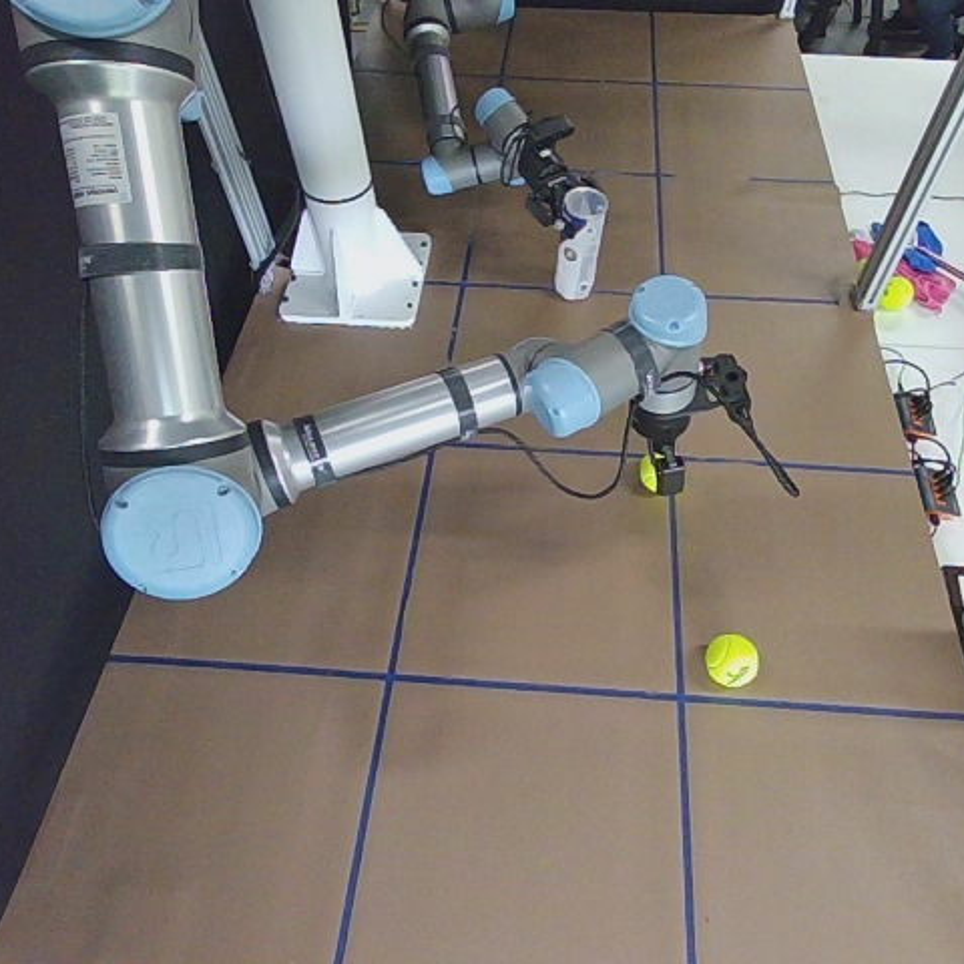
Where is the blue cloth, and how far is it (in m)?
(928, 242), 1.701 m
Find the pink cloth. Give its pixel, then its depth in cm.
(934, 290), 160.2 cm
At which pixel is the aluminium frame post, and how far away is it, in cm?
(900, 225), 128.2 cm
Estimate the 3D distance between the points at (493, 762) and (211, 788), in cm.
35.7
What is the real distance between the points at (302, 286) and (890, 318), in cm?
121.5
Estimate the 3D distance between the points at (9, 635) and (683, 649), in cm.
90.0
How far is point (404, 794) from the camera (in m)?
0.936
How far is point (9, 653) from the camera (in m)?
0.972
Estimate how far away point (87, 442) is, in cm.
60.8
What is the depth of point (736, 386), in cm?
84.6
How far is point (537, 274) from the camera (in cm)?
150.4
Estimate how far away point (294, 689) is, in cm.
100.9
